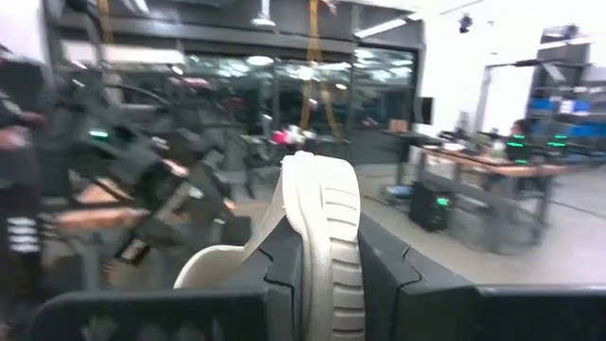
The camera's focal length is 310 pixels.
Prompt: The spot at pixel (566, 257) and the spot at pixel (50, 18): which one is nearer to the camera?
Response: spot at pixel (50, 18)

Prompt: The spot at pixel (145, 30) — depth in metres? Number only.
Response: 4.40

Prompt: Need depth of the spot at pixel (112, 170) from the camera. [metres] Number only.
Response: 0.37

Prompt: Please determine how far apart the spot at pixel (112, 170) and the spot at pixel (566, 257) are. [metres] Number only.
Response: 3.83

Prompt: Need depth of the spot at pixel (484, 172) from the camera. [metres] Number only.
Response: 3.12

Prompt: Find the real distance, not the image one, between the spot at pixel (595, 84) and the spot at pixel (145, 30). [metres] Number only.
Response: 6.76

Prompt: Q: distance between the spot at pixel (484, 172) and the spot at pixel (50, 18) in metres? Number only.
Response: 3.56

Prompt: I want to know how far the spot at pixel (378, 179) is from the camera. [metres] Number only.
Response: 5.11

